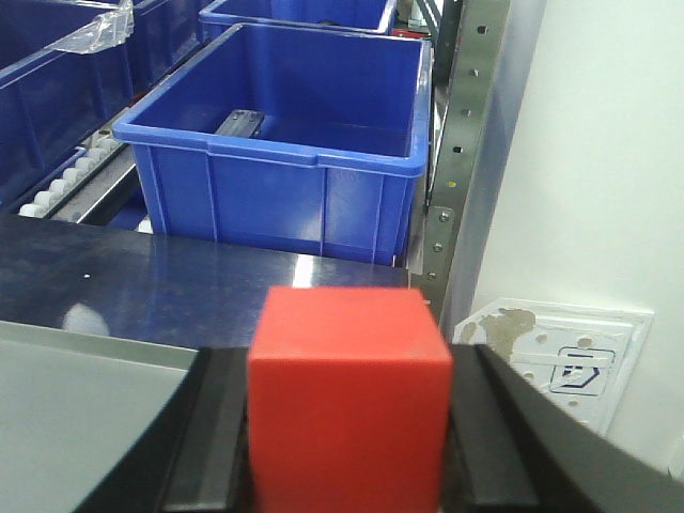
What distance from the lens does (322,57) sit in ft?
3.16

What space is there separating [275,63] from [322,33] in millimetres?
105

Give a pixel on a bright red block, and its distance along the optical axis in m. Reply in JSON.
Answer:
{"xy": [348, 401], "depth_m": 0.085}

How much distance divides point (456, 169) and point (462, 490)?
2.187ft

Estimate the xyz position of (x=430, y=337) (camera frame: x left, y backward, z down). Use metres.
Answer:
(-0.015, -0.089, 0.017)

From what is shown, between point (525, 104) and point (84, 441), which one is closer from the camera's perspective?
point (84, 441)

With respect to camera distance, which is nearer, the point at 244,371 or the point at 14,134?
the point at 244,371

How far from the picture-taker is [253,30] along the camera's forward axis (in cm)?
95.7

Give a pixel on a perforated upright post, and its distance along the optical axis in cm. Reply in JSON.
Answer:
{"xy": [460, 160], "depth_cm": 71.0}

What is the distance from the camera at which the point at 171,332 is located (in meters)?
0.51

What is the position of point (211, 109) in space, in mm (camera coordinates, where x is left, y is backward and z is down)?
(206, -837, -205)

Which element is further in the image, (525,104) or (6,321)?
(525,104)

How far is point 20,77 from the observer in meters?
0.70

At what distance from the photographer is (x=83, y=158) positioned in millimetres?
842

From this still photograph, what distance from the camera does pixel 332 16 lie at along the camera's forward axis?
4.363 ft

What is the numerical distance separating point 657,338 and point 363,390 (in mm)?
973

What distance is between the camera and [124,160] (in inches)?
32.82

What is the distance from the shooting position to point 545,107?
2.441ft

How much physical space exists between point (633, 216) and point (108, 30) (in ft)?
2.80
